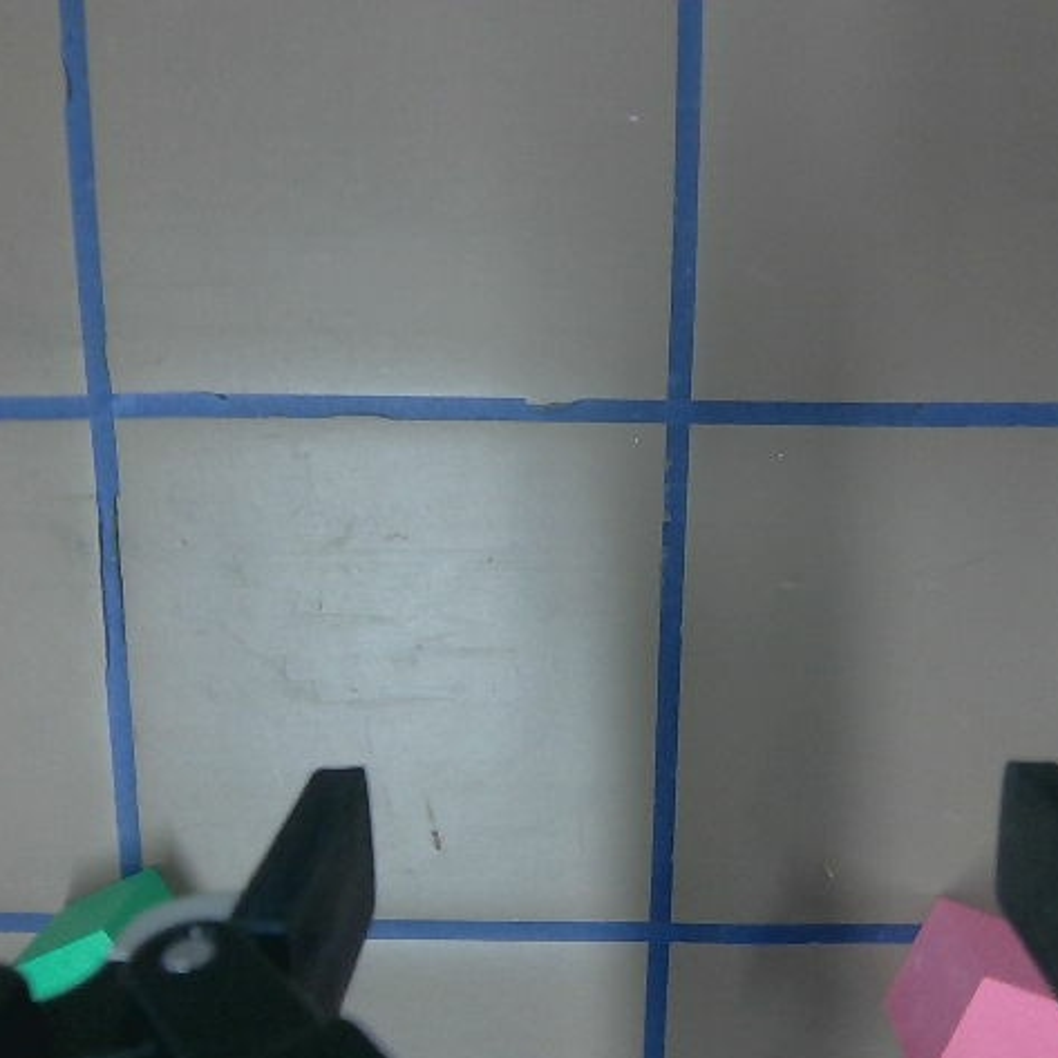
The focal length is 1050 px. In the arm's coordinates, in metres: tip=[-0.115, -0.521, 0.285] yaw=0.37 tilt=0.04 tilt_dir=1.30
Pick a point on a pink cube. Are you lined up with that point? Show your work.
Pink cube: pixel (976, 1007)
Spot straight below the gripper: (633, 509)
Gap right in the picture ≈ 0.135 m
Gap up in the picture ≈ -0.197 m
Picture right, in the arm's axes = (cos(yaw), sin(yaw)) = (cos(0.37), sin(0.37)) = (0.932, 0.362)
Picture up, in the arm's axes = (-sin(yaw), cos(yaw)) = (-0.362, 0.932)
Move = gap right × picture right + gap up × picture up = 0.135 × (0.932, 0.362) + (-0.197) × (-0.362, 0.932) = (0.197, -0.135) m
New position = tip + move = (-0.115, -0.521) + (0.197, -0.135) = (0.082, -0.656) m
Length of the move = √(0.197² + (-0.135)²) = 0.239 m
Lined up (within 0.02 m)? 0.239 ≥ 0.02, so no
